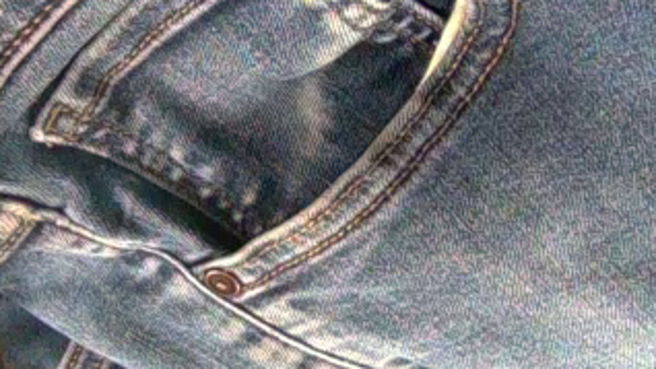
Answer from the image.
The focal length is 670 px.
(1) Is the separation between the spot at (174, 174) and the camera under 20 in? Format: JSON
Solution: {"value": true}
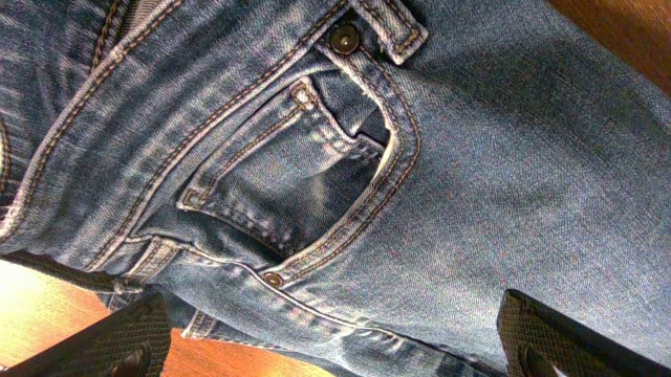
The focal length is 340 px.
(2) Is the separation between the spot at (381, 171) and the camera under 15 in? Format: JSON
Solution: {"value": true}
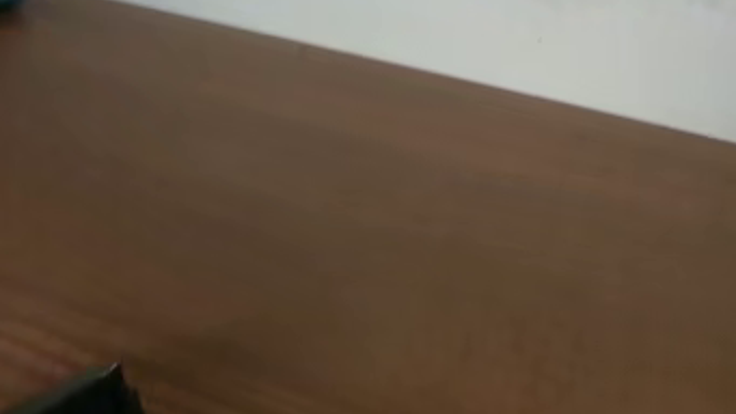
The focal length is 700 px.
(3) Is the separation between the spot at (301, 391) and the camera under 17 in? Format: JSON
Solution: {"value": true}
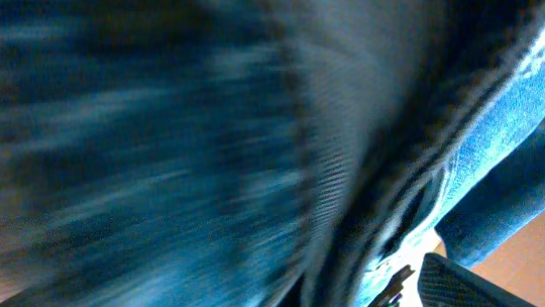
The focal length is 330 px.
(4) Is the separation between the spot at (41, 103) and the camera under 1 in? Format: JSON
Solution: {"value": false}
